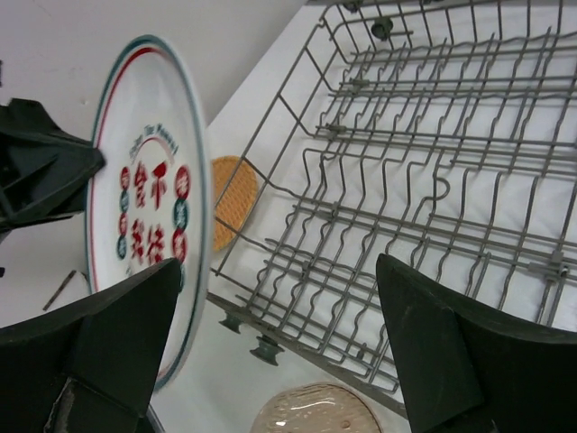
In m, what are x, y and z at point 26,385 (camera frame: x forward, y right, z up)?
(0.063, -0.047, -0.030)

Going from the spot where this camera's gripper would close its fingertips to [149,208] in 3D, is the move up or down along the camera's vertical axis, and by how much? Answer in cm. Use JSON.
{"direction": "up", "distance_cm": 2.5}

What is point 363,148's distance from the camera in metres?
0.47

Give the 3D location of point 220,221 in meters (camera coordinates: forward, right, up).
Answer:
(0.511, -0.100, -0.003)

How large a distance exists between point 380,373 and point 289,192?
255 mm

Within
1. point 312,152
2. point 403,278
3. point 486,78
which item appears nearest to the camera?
point 403,278

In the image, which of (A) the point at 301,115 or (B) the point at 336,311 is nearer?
(B) the point at 336,311

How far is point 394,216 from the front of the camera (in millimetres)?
405

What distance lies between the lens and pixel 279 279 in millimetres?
445

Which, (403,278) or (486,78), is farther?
(486,78)

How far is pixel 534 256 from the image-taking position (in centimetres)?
31.5

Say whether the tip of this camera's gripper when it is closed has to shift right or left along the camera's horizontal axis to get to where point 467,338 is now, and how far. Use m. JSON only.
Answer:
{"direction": "right", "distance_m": 0.042}

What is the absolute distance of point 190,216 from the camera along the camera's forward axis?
0.16m

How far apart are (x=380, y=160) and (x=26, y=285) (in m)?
0.64

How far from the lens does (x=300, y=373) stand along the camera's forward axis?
377mm

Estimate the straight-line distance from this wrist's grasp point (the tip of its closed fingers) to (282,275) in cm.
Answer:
29.8

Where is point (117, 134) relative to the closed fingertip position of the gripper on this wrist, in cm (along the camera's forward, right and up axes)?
(7.8, -10.5, 7.3)

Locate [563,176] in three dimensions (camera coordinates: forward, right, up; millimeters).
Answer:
(333, 258, 40)

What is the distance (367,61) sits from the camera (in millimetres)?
538

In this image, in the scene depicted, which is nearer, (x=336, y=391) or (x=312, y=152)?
(x=336, y=391)

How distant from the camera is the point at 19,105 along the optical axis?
0.28 meters

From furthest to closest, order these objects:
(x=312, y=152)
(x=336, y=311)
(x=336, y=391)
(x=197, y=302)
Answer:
(x=312, y=152) > (x=336, y=311) > (x=336, y=391) > (x=197, y=302)

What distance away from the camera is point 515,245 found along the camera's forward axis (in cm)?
32.8

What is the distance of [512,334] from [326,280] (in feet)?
1.13

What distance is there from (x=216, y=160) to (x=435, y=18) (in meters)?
0.39

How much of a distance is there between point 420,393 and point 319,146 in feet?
1.45

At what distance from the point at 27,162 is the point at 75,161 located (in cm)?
4.2
